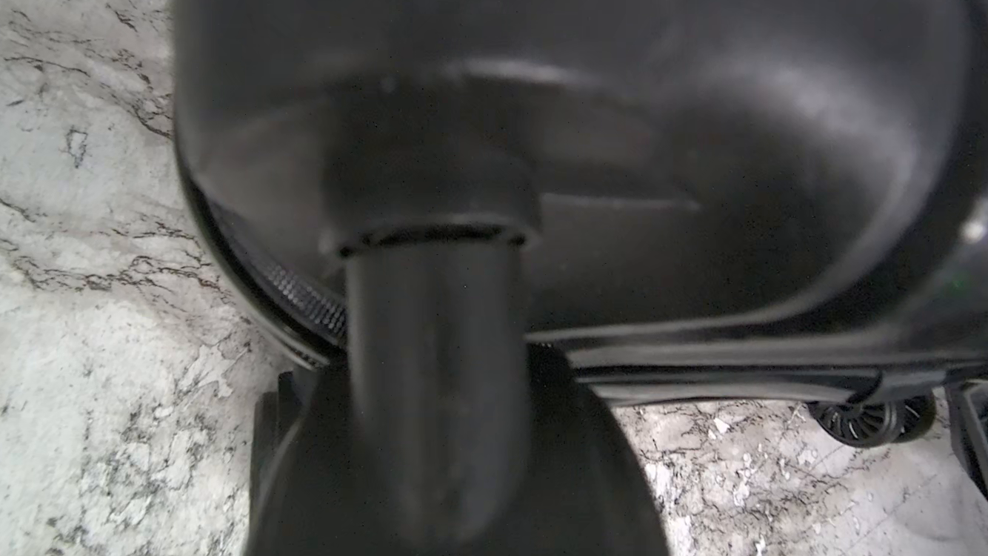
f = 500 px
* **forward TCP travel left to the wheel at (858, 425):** 13.9cm
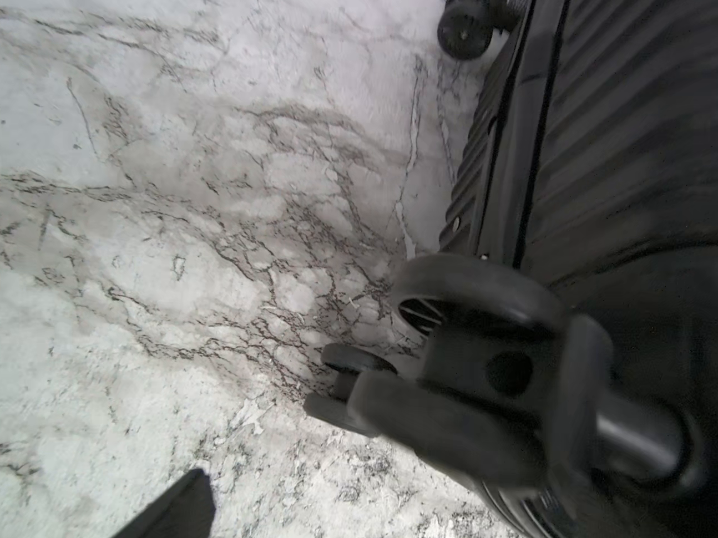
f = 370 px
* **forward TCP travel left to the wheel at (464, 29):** 33.5cm
